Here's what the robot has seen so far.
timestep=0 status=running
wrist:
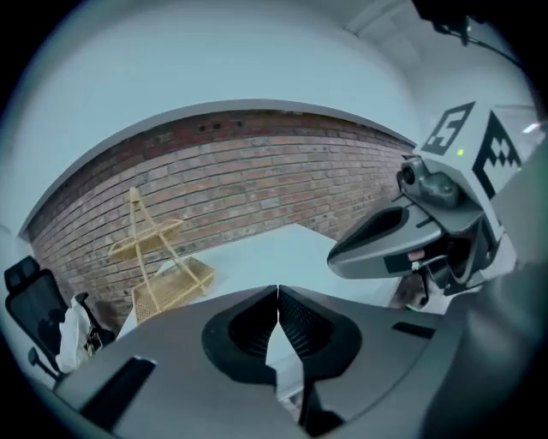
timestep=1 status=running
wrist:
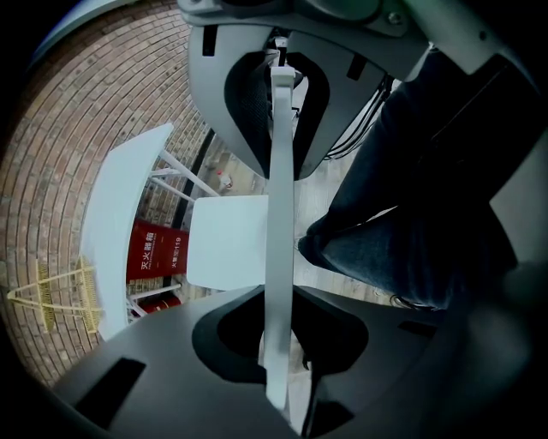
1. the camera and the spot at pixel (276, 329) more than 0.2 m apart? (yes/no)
No.
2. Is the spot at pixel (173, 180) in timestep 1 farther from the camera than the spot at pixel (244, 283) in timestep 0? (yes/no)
Yes.
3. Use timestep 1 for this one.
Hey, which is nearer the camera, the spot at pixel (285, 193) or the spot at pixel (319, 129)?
The spot at pixel (319, 129).
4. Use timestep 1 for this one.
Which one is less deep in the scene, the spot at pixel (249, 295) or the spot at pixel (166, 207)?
The spot at pixel (249, 295).
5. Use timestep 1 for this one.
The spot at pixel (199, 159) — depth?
1.052 m.
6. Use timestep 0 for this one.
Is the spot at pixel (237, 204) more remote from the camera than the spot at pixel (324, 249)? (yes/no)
Yes.
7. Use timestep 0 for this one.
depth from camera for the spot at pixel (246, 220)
0.684 m.
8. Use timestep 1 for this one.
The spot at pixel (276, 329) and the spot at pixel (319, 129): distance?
0.134 m.
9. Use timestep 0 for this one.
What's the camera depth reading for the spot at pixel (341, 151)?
0.806 m.
